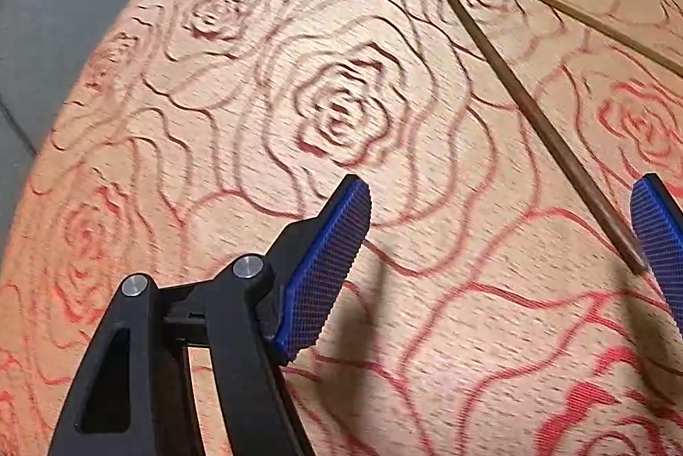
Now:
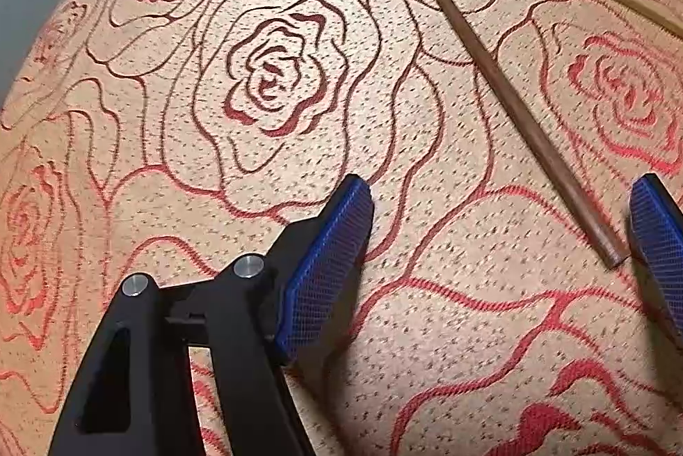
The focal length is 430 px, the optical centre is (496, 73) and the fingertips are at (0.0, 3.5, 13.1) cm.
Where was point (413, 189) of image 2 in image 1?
[474, 212]
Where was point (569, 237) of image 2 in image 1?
[603, 249]
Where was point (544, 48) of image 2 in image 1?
[576, 93]
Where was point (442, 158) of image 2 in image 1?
[497, 187]
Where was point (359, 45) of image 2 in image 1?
[416, 90]
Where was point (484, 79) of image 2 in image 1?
[528, 121]
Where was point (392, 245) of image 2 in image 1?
[458, 257]
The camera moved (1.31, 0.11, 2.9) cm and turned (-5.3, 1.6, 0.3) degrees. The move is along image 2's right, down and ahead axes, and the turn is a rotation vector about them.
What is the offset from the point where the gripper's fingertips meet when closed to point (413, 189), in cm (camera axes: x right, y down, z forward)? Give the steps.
In image 1: (474, 212)
Lens distortion: small
With the camera's turn undone = (474, 212) rotated by (5.3, -1.6, -0.3) degrees = (463, 170)
Disparity in x = 463 - 413 = 50 px
Pixels from centre = 463 - 496 = -33 px
Depth = (focal length * move right - pixels from centre * move ahead) / disparity = (430 * 1.31 - (-33) * 2.9) / 50 = (563.3 - (-95.7)) / 50 = 659 / 50 = 13.2 cm
Right of the camera: about -2.7 cm
Down from the camera: about 3.7 cm
From the fingertips = (right, down, depth) - fingertips = (-2.7, 3.7, 13.2) - (0.0, 3.5, 13.1) = (-2.7, 0.2, 0.1) cm
Between the fingers? maybe
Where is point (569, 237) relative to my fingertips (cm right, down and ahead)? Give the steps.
In image 1: (603, 249)
Lens distortion: too large to triangulate
Depth by eye: about 12.0 cm
Right of the camera: about 2.2 cm
Down from the camera: about 4.9 cm
From the fingertips = (right, down, depth) - fingertips = (2.2, 4.9, 12.0) - (0.0, 3.5, 13.1) = (2.2, 1.4, -1.1) cm
Between the fingers? maybe
